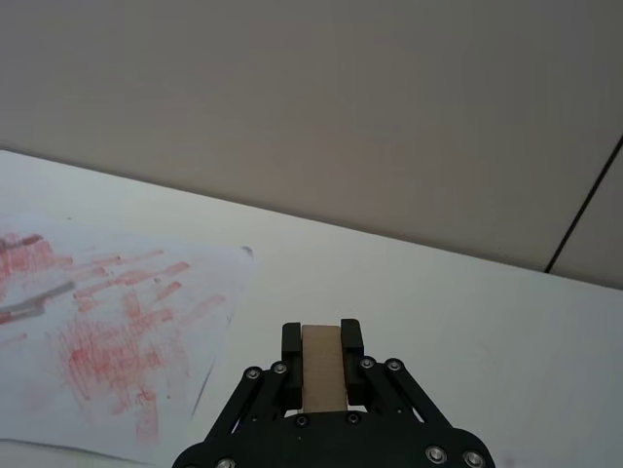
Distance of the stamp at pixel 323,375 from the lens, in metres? Roughly 0.150 metres.
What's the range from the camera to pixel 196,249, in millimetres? Roughly 389 millimetres.
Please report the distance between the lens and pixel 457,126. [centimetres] Roughly 34.5 centimetres.
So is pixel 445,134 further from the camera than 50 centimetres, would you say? No.
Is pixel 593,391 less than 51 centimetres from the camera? Yes.
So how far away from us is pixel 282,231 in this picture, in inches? Roughly 16.7 inches.
